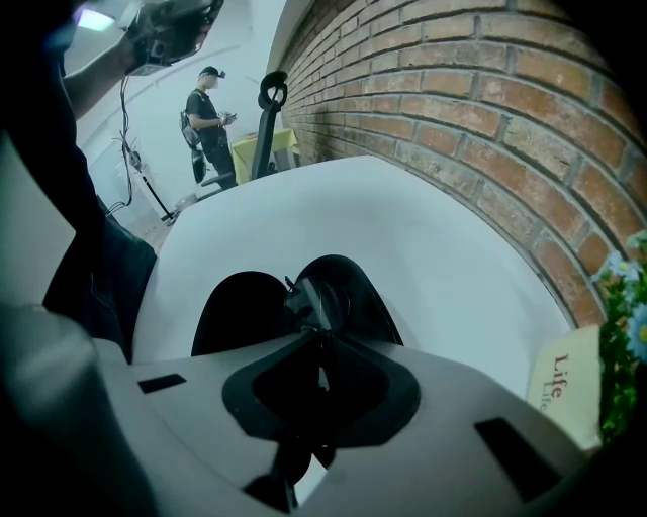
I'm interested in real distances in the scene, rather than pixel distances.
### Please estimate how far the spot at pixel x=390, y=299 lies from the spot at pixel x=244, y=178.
162.0 centimetres

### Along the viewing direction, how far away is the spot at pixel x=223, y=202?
31.2 centimetres

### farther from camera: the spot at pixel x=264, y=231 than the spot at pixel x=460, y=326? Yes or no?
yes

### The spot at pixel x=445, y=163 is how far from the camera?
23.3 centimetres

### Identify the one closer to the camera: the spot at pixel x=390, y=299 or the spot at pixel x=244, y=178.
the spot at pixel x=390, y=299

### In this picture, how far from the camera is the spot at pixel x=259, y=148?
56.5 centimetres

